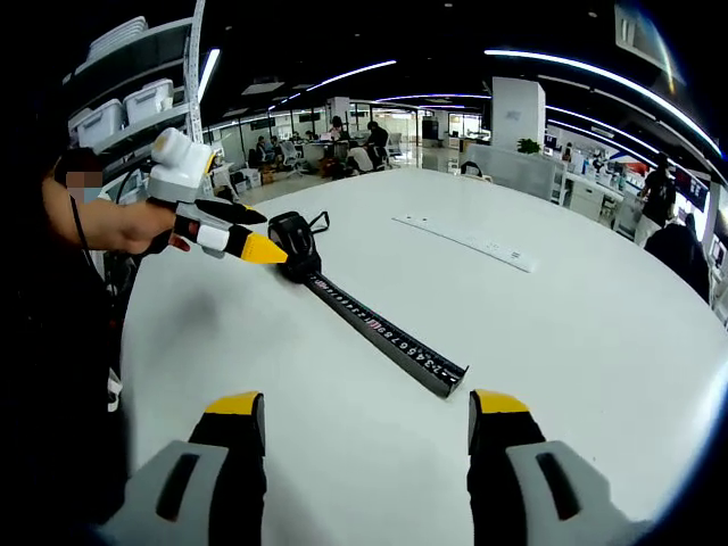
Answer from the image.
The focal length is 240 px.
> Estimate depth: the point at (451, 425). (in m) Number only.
0.152
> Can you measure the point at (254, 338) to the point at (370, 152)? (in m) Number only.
4.280
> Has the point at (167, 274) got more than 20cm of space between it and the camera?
yes
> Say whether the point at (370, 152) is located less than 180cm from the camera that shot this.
no
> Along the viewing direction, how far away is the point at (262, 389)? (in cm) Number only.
18.5
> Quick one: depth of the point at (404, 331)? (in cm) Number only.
22.3
